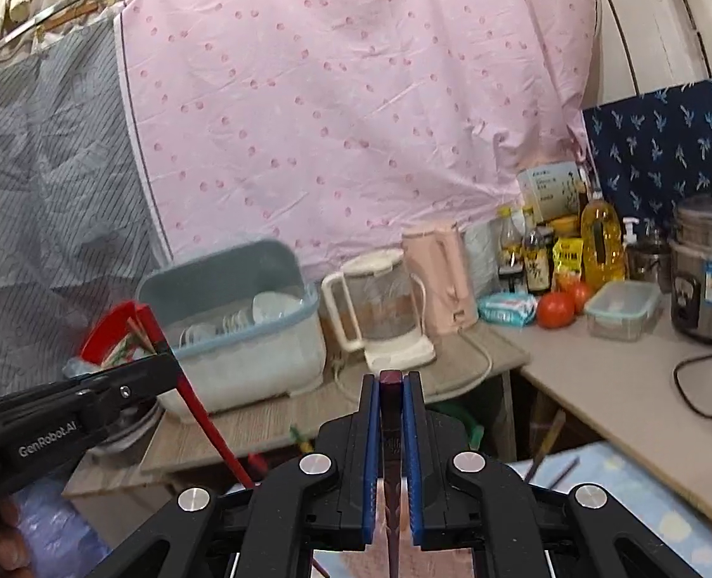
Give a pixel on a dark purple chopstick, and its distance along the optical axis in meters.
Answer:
[392,435], 0.121 meters

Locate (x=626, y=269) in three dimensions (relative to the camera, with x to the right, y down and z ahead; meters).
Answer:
(0.680, -0.051, 0.827)

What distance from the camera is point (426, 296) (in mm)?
891

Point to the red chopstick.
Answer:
(207, 424)

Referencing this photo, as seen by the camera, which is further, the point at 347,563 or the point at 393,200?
the point at 393,200

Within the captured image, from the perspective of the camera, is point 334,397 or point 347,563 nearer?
point 347,563

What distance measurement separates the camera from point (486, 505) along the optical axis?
63 mm

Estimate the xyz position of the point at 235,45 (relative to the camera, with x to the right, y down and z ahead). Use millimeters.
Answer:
(-319, -612, 825)

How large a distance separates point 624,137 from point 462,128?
1.641 ft

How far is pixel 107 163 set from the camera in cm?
83.6

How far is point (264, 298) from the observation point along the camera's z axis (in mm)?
907

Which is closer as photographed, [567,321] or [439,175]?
[567,321]

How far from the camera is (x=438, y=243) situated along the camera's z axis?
837mm

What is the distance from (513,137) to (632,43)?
0.52 metres

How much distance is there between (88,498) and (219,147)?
93.4 cm

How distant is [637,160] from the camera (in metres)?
0.88

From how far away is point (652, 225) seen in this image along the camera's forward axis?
93.5 cm

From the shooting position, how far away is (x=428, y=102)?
968 millimetres

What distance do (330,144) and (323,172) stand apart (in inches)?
2.82
